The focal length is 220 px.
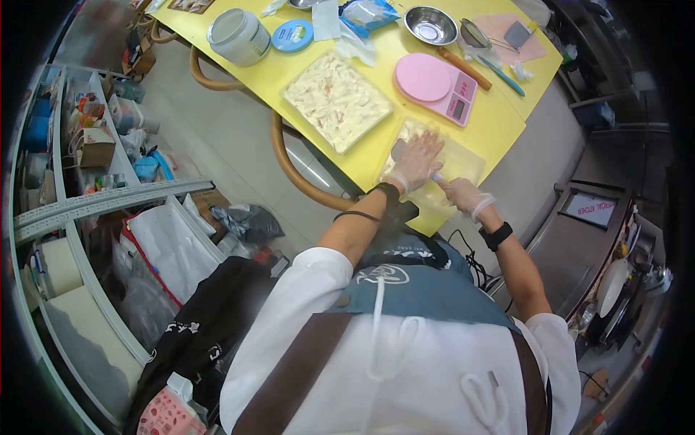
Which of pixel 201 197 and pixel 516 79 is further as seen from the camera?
pixel 201 197

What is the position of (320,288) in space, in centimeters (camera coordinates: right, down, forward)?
(-2.3, 7.4, 22.5)

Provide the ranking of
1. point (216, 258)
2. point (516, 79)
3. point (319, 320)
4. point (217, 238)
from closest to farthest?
point (319, 320) < point (516, 79) < point (216, 258) < point (217, 238)

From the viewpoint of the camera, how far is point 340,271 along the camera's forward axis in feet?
0.855

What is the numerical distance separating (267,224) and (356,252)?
3.533 feet

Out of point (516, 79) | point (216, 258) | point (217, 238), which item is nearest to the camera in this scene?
point (516, 79)

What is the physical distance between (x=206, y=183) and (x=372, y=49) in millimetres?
1376

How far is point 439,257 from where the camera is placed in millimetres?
381

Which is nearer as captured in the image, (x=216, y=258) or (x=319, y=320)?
(x=319, y=320)

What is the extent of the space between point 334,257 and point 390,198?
19.6cm

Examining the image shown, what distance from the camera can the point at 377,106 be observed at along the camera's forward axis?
18.81 inches

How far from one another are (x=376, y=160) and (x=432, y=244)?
242 millimetres

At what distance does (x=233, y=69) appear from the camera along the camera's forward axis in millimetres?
498

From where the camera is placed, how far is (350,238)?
32.8 cm

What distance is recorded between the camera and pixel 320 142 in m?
0.515

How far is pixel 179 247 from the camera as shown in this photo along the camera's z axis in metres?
0.843

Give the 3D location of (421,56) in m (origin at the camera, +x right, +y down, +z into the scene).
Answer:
(0.199, -0.406, 0.427)

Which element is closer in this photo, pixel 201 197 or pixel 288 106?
pixel 288 106

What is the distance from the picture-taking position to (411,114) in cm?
47.7

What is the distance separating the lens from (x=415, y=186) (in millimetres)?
455

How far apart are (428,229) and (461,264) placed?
6.14 inches

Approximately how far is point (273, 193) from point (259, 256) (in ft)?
1.370

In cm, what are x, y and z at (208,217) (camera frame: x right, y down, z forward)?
(-79.1, 0.1, 114.3)
